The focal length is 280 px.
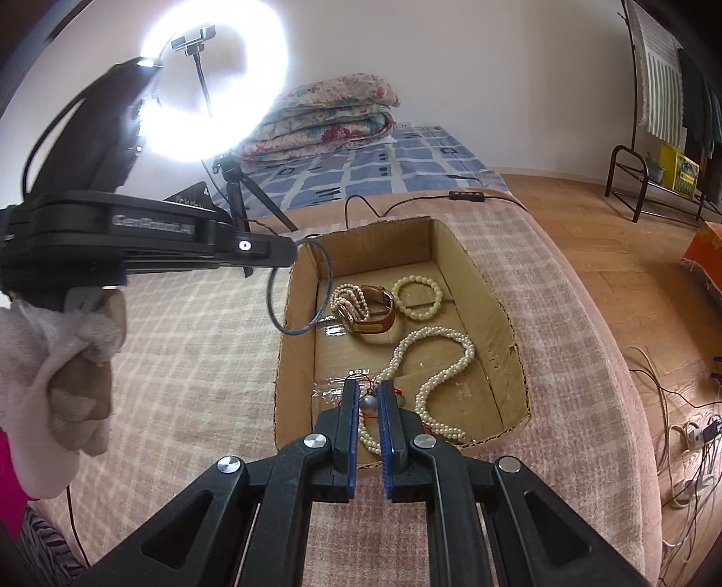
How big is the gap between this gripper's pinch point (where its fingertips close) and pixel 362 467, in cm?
5.0

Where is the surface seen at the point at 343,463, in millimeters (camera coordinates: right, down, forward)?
(-6, 43, 72)

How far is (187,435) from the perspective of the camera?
0.759ft

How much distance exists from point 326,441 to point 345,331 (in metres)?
0.21

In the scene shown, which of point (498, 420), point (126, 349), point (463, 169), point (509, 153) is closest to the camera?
point (498, 420)

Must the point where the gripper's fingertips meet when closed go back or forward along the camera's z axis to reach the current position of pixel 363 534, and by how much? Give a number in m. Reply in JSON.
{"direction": "forward", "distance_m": 0.027}

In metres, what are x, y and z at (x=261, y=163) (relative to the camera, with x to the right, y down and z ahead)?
(-0.434, -0.639, 1.000)

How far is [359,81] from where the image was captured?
0.75m

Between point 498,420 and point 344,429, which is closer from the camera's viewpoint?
point 344,429

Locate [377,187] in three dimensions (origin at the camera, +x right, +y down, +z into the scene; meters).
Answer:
(0.033, -0.300, 0.613)

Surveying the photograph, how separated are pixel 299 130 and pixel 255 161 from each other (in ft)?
0.77

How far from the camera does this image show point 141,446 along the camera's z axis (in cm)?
22.2

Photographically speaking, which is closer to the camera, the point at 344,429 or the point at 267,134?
the point at 344,429

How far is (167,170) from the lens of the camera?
0.70 meters

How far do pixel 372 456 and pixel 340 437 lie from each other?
0.13 metres

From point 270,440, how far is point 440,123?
64.14 inches

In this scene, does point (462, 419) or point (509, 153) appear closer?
point (462, 419)

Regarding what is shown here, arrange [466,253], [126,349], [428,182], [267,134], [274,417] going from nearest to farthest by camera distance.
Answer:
[274,417], [466,253], [126,349], [428,182], [267,134]

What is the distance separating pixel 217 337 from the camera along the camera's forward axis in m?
0.33

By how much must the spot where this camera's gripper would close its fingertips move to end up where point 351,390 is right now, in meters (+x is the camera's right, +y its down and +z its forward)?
(-0.006, -0.005, -0.016)

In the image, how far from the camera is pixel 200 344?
0.32 metres

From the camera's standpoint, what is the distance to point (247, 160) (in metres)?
0.99

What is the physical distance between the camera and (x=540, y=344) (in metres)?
0.23

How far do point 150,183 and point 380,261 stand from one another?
0.85 meters

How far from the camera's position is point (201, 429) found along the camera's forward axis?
0.23 meters

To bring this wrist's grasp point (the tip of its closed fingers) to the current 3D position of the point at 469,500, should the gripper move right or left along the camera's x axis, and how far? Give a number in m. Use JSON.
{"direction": "right", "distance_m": 0.025}

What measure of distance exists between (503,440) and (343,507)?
127mm
